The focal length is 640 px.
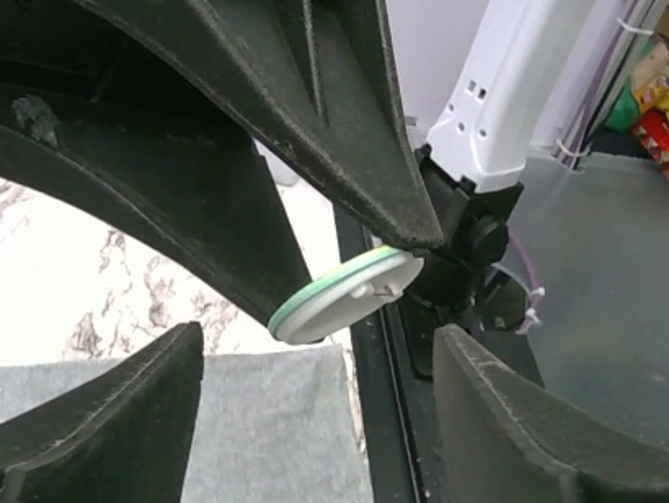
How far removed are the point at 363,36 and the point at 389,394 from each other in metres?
0.376

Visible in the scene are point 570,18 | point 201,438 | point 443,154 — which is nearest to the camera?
point 570,18

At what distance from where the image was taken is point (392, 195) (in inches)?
5.61

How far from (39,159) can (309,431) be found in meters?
0.333

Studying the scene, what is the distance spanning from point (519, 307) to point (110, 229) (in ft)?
1.232

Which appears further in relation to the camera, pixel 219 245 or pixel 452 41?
pixel 452 41

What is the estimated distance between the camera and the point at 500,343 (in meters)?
0.558

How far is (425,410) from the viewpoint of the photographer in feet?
1.615

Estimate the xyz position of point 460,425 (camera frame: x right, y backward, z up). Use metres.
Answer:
(0.022, -0.113, -0.031)

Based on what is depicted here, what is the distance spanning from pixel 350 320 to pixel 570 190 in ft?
2.274

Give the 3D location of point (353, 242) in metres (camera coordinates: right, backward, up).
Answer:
(0.018, -0.624, 0.009)

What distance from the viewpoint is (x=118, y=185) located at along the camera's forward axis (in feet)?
0.535

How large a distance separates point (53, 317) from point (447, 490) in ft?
1.041

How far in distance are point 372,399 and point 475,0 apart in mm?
476

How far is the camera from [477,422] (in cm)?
9.9

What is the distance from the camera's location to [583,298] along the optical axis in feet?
2.067

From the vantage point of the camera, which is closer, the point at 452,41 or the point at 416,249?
the point at 416,249

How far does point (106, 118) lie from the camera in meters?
0.175

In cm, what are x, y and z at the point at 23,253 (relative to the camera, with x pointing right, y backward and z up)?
(-25.4, -52.3, -0.2)

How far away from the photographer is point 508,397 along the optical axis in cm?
9.7

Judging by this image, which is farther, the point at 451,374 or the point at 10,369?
the point at 10,369

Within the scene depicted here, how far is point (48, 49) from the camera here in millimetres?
161

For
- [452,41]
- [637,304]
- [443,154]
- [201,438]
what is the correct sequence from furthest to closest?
[452,41], [637,304], [443,154], [201,438]
